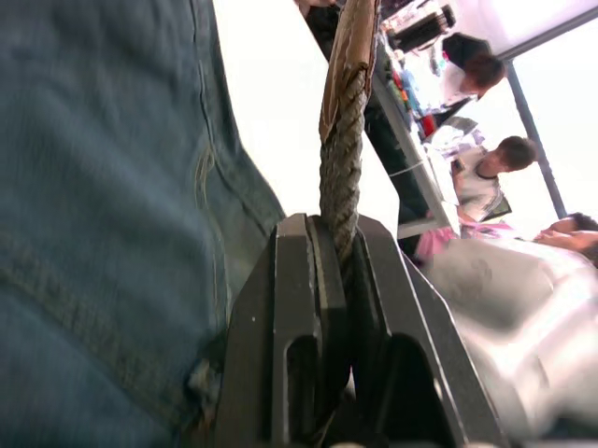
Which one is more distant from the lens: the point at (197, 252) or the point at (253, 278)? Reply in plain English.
In terms of distance to the camera, between the point at (197, 252) and the point at (253, 278) the larger belongs to the point at (197, 252).
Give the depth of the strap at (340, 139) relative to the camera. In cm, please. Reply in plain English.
The depth of the strap at (340, 139) is 7.7 cm.
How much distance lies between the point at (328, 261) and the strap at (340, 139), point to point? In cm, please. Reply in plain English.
The distance from the point at (328, 261) to the strap at (340, 139) is 2.6 cm.
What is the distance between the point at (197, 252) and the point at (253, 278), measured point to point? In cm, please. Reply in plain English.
The 3D distance between the point at (197, 252) and the point at (253, 278) comes to 13.3 cm.
